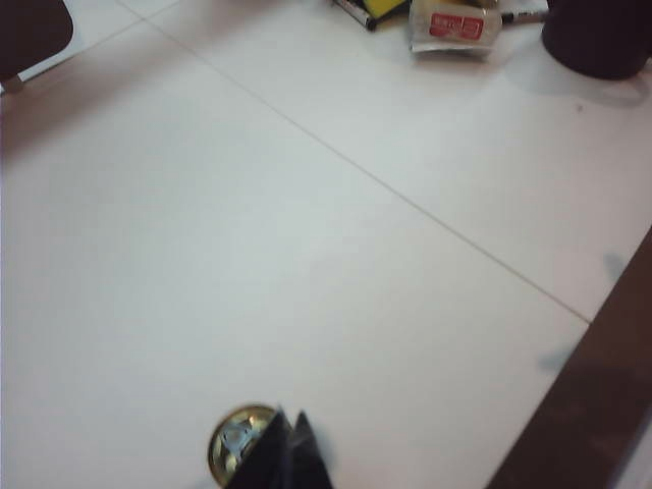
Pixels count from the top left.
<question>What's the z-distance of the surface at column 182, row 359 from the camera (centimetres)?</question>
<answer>approximately 42.2 cm</answer>
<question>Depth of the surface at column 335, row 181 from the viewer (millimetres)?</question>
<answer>approximately 536 mm</answer>
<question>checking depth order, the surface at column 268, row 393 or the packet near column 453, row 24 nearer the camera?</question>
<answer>the surface at column 268, row 393</answer>
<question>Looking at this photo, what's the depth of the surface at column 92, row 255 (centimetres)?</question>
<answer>approximately 47.5 cm</answer>
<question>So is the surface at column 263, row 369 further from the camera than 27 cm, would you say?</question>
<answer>yes</answer>
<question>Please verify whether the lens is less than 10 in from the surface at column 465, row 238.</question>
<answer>no</answer>
